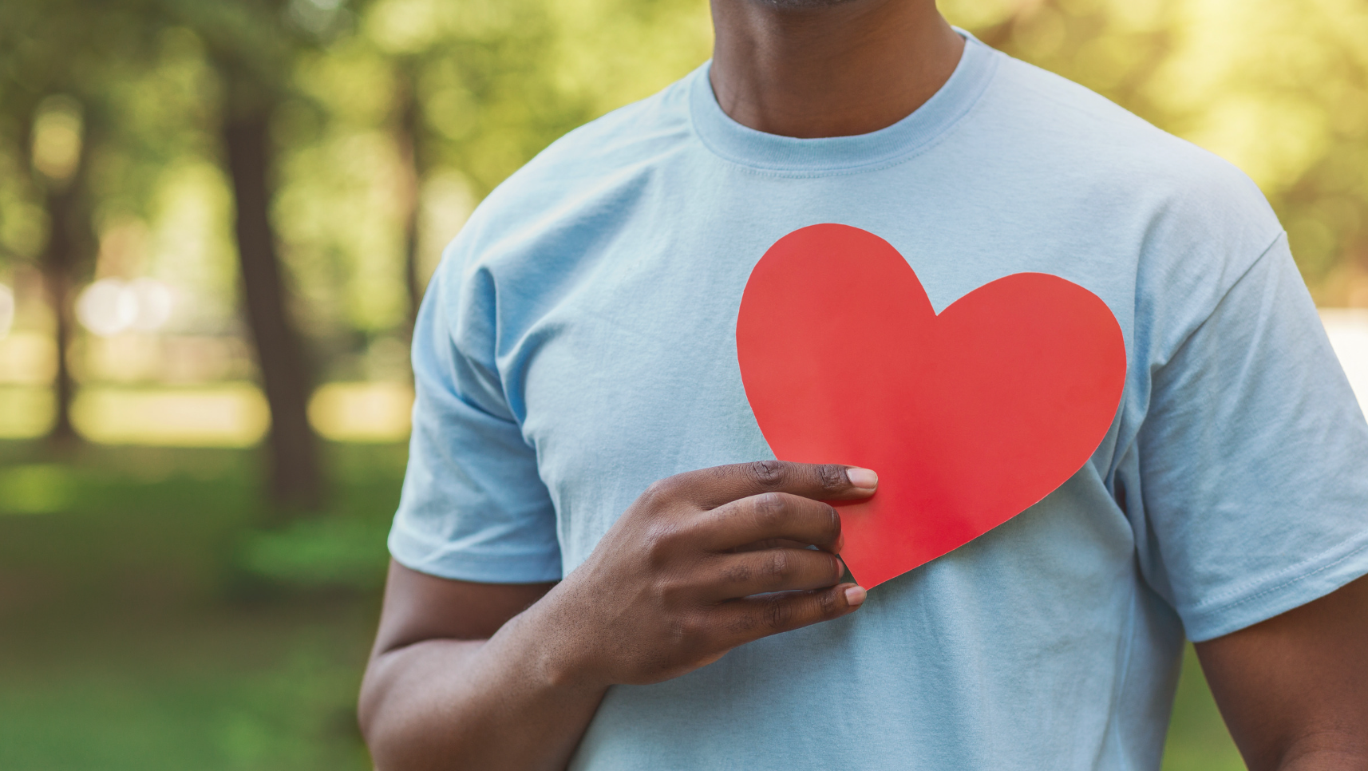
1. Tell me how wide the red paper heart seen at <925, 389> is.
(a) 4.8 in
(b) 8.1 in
b
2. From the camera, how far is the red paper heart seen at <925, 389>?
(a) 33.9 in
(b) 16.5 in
a
